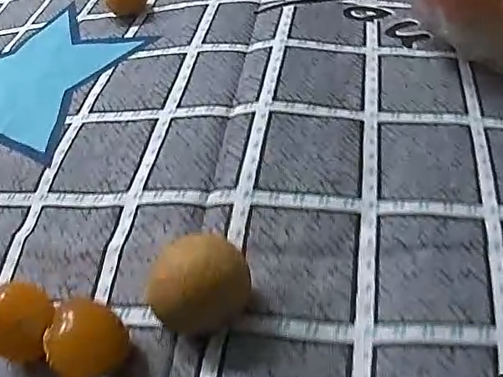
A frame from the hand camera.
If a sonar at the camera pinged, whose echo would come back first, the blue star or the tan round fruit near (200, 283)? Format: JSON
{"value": "the tan round fruit"}
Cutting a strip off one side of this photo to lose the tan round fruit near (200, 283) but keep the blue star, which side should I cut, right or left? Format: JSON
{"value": "right"}
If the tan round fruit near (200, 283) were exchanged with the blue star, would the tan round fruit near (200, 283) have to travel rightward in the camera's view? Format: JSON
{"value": "no"}
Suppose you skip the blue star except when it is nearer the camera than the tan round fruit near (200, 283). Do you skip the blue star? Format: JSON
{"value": "yes"}
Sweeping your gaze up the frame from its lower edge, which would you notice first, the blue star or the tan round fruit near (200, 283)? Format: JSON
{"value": "the tan round fruit"}
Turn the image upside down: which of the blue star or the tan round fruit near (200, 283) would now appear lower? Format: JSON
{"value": "the blue star"}
